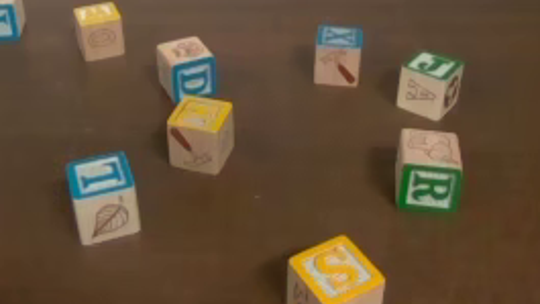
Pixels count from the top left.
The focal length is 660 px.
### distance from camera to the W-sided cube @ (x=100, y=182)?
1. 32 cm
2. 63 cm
1

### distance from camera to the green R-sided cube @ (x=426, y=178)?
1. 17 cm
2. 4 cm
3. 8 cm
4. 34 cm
4

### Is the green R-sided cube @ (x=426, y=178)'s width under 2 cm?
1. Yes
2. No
2

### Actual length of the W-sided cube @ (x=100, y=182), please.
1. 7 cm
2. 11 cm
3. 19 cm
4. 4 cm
4

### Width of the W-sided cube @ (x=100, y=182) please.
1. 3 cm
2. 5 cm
1

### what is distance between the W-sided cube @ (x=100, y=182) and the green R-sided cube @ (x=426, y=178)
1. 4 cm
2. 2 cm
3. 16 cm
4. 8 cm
3

